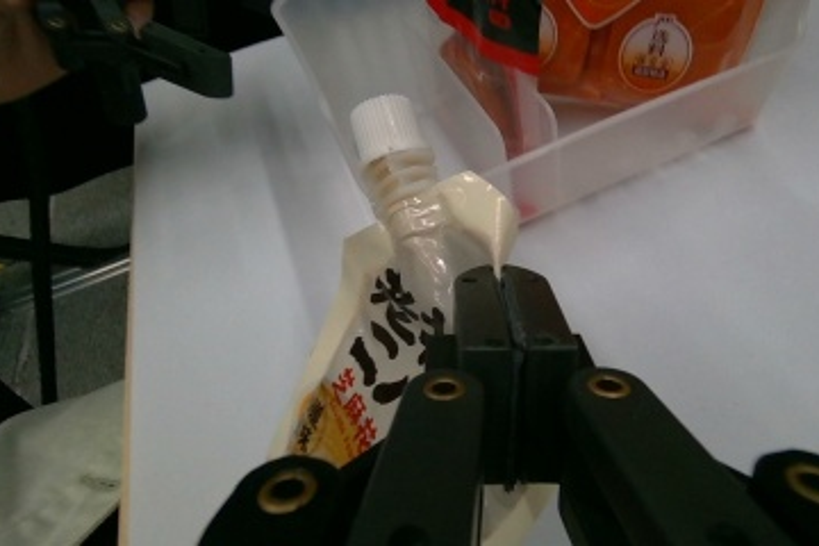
Q: I need the width of the white cap seen at (381, 119).
A: 0.021 meters.
